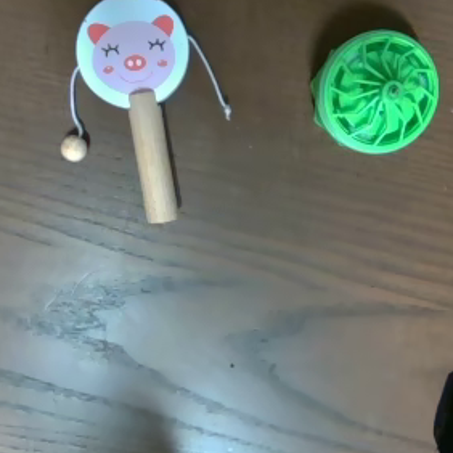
<question>Planning a pinch grasp on the ball at pixel (378, 92): how wide is it (centimetres)?</question>
<answer>5.1 centimeters</answer>
<question>What's the camera depth reading for the ball at pixel (378, 92) (centimetres)?</question>
<answer>21.7 centimeters</answer>
<question>Need depth of the pig-faced rattle drum at pixel (134, 63) from the camera. Use centimetres.</question>
<answer>23.0 centimeters</answer>
